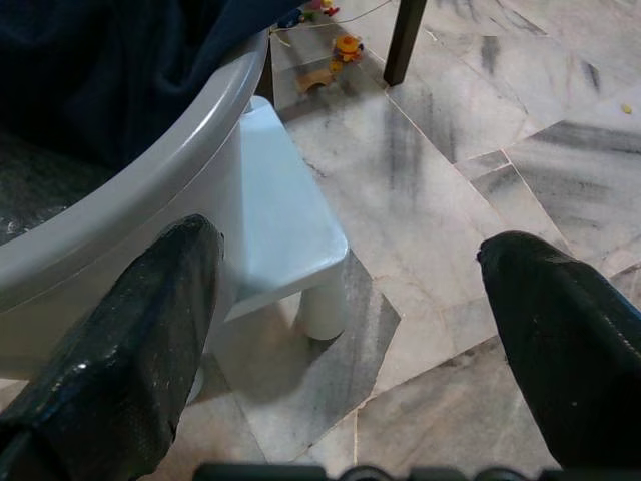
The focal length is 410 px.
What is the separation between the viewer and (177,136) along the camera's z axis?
155mm

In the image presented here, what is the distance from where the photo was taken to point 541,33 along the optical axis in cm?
113.7

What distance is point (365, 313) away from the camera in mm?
735

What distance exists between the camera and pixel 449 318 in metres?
0.743

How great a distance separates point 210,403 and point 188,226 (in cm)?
63.5

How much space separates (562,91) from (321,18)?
0.651 m

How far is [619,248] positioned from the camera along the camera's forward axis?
0.839 meters

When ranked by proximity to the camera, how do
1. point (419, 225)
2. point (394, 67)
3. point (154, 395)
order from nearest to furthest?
point (154, 395) < point (419, 225) < point (394, 67)

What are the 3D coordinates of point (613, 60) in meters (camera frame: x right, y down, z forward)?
(0.795, -0.479, 1.106)

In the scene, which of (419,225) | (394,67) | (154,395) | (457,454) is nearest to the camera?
(154,395)

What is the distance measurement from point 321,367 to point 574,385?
0.650 m

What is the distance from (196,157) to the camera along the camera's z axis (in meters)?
0.158

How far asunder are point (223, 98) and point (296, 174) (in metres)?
0.345

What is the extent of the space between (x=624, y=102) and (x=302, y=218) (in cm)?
101.9

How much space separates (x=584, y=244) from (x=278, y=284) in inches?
27.88

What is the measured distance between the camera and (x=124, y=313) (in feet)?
0.210

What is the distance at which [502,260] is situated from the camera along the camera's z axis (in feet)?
0.304

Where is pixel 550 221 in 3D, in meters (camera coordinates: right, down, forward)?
(0.483, -0.032, 0.855)

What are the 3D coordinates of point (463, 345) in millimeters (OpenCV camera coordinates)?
(253, 191, 722)

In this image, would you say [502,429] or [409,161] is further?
[409,161]

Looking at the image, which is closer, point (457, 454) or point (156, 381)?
point (156, 381)

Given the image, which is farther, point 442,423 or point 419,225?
point 419,225

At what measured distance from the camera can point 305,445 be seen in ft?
2.078
